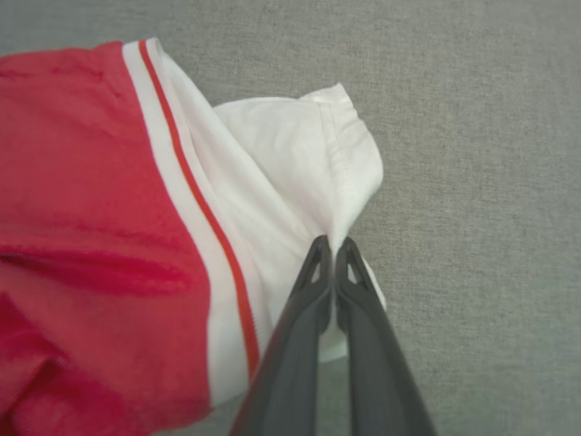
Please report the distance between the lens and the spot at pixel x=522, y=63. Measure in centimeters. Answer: I'd say 14.6 centimeters.
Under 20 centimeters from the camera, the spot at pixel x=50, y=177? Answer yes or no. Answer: yes
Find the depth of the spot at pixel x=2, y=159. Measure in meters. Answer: It's roughly 0.135 meters from the lens.
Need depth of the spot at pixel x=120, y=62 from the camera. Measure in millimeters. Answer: About 141 millimeters from the camera.
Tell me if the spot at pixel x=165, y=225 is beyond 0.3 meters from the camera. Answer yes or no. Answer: no
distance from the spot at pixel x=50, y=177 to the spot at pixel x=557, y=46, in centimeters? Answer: Around 26.5 centimeters, point to point.
